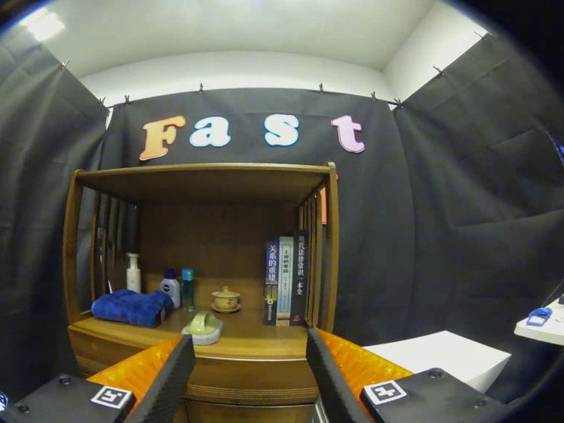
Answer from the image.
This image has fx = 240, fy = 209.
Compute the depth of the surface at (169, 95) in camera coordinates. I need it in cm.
128 cm.
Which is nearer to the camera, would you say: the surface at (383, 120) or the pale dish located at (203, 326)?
The pale dish located at (203, 326).
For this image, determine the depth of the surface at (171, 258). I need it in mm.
719 mm.
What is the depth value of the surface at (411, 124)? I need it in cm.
125 cm.
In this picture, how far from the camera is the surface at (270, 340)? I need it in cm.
44 cm.
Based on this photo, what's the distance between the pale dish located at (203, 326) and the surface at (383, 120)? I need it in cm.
154 cm.
